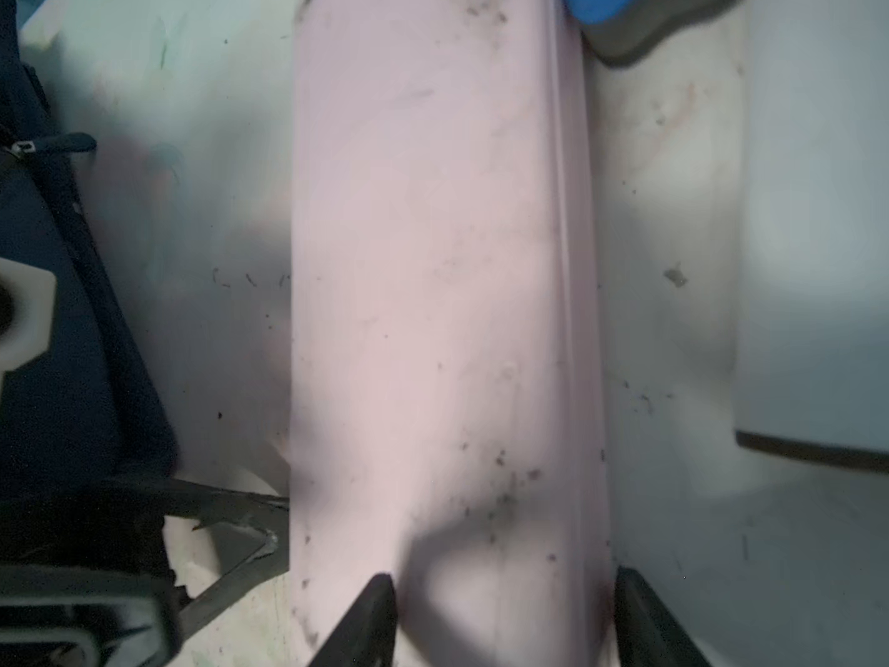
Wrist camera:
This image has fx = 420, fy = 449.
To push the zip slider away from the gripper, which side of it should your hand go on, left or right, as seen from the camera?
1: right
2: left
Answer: 1
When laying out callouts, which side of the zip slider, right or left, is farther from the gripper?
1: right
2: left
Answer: 2
